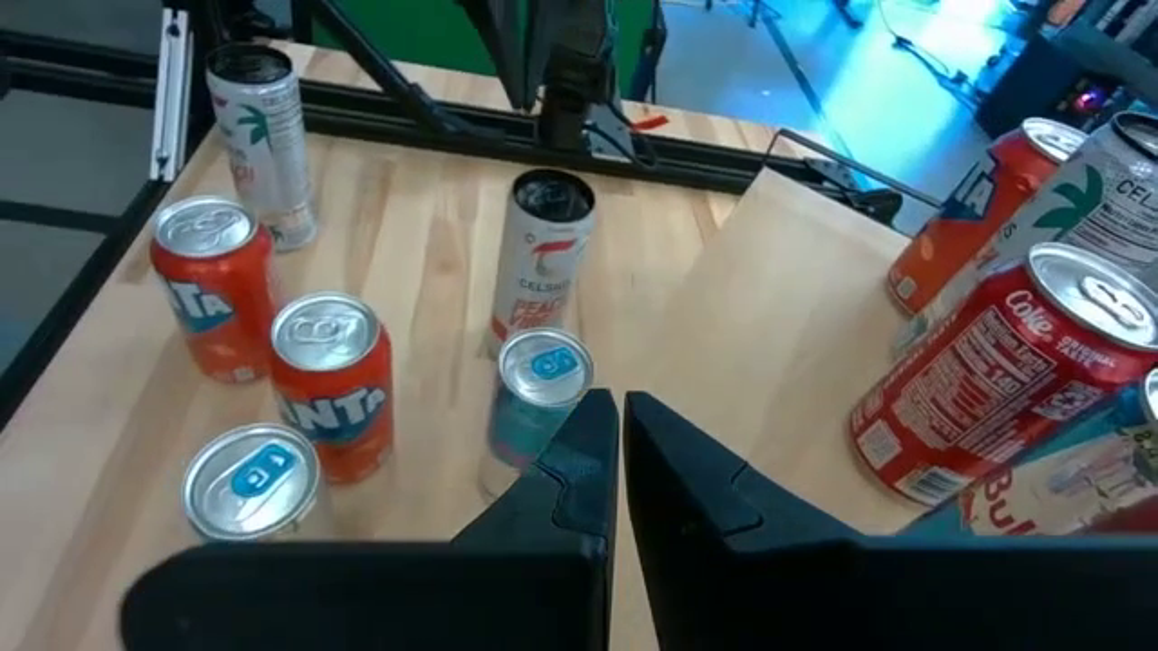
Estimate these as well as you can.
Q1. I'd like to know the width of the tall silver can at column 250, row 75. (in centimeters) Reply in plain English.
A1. 5.4cm wide.

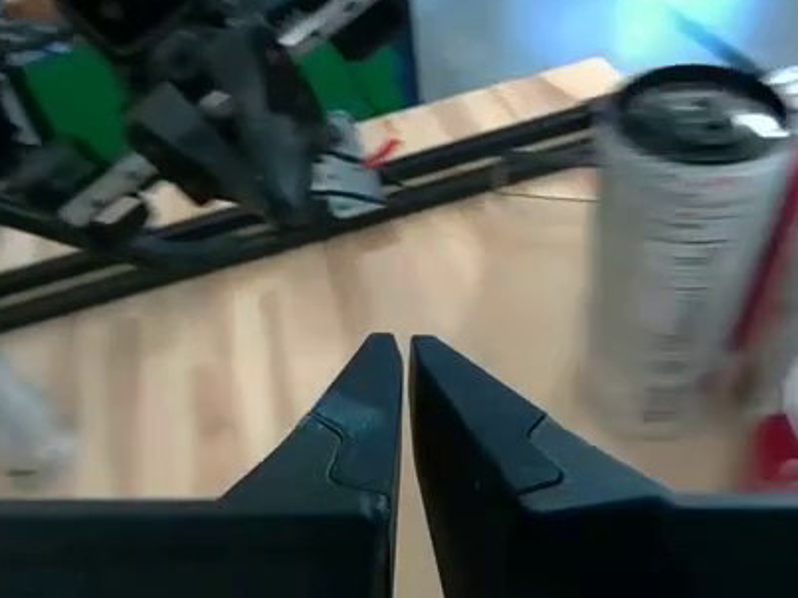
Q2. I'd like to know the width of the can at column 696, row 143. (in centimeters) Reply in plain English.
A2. 5.2cm wide.

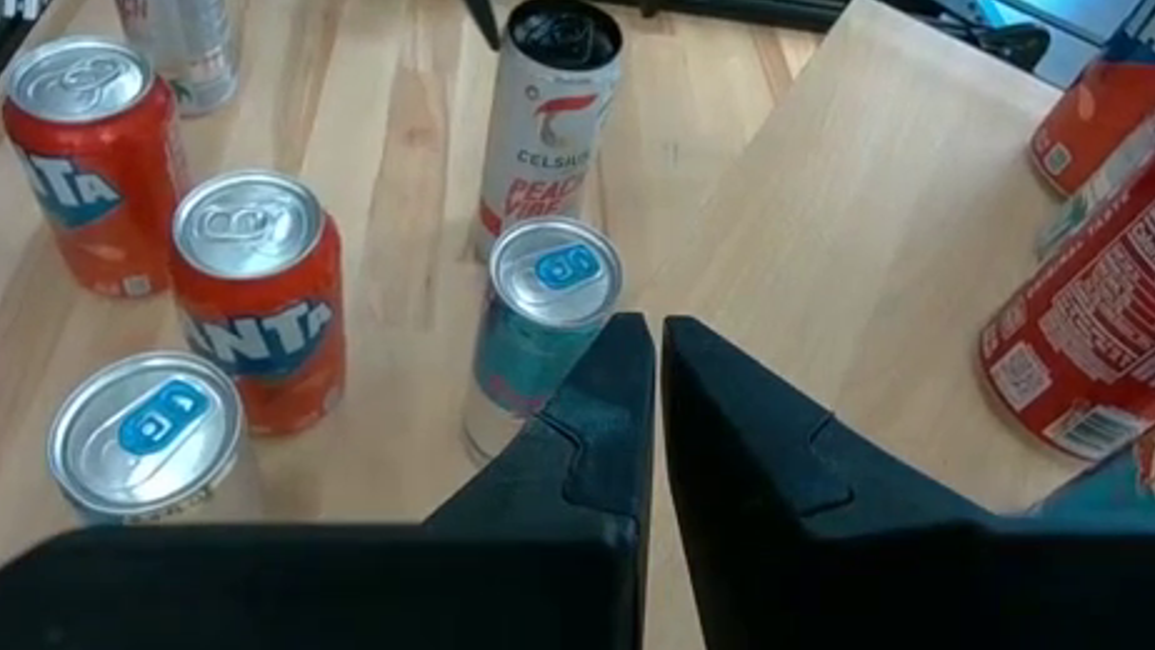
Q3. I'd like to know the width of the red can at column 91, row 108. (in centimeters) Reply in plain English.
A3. 6.2cm wide.

